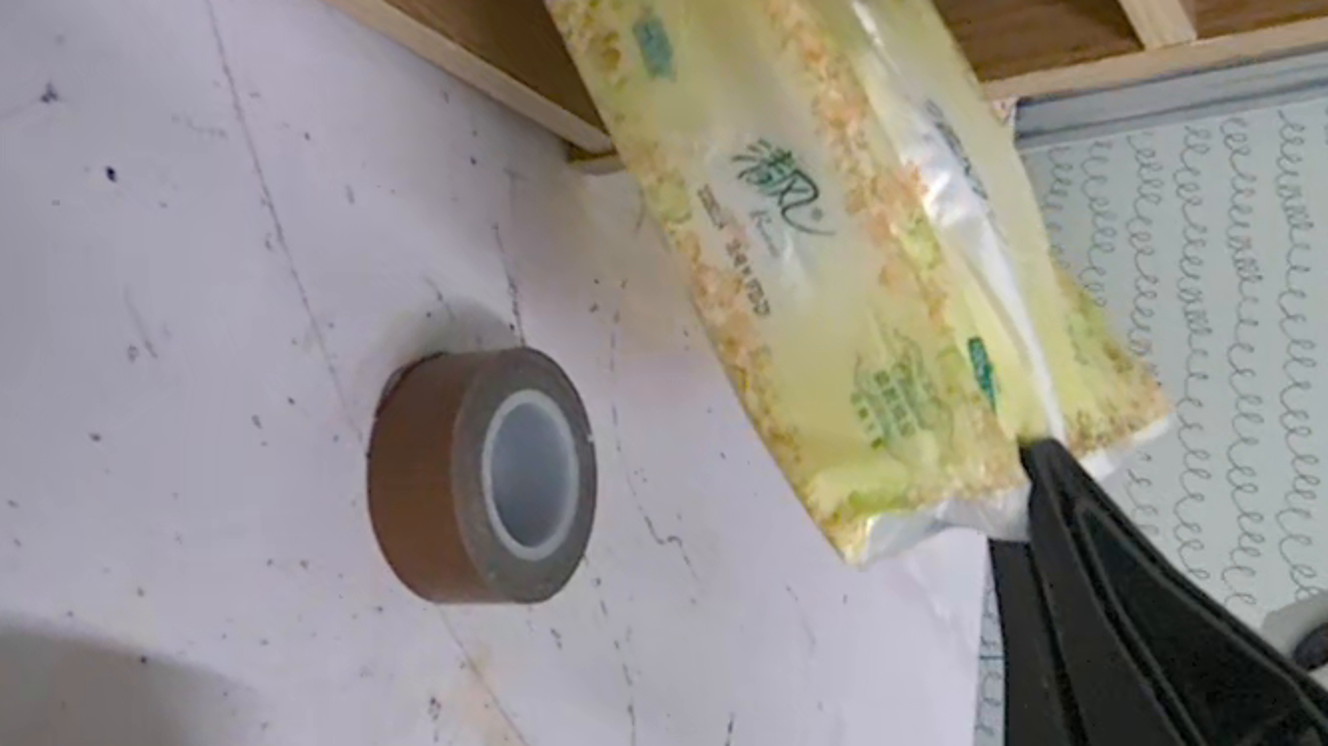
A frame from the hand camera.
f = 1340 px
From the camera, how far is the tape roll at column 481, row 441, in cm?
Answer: approximately 30.3 cm
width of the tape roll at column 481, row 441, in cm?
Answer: approximately 5.6 cm
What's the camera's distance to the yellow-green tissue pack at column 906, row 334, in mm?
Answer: approximately 238 mm
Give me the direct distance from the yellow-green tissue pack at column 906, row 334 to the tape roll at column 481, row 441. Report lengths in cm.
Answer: approximately 11.0 cm
